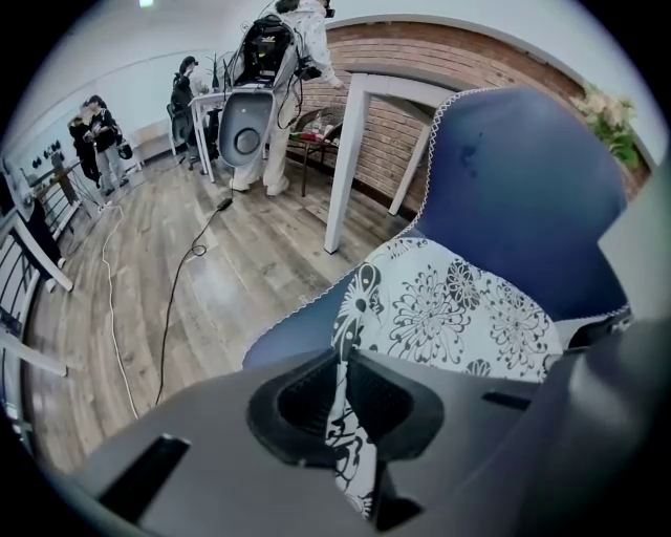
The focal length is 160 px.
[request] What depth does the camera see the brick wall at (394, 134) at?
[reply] 880 mm.
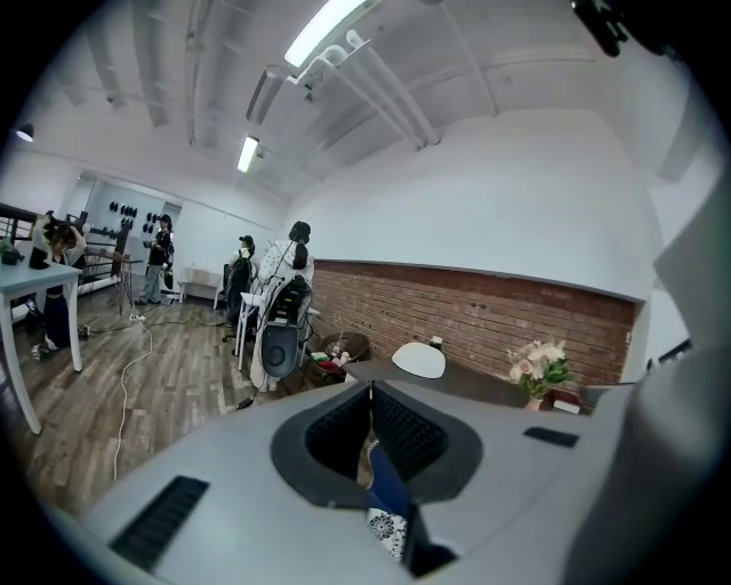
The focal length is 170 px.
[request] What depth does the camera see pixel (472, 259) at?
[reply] 1051 mm.
